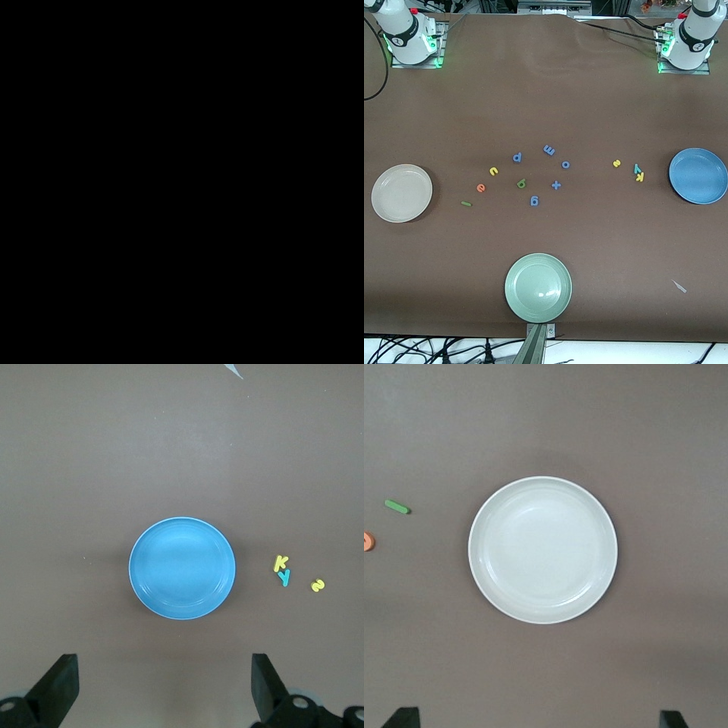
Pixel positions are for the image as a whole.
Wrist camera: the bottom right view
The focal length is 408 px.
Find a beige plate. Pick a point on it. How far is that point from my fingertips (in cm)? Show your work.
Where the fingertips would meet: pixel (543, 719), depth ≈ 16.4 cm
Beige plate: pixel (544, 550), depth ≈ 56.0 cm
Forward = object depth − fingertip depth = 56.0 − 16.4 = 39.6 cm
Right of the fingertips ≈ -2.5 cm
Down from the fingertips ≈ -8.9 cm
Distance = √(forward² + right² + down²) = √(39.6² + (-2.5)² + (-8.9)²) = 40.7 cm
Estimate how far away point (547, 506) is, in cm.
54.7
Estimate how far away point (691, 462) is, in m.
0.539
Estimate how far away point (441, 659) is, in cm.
59.7
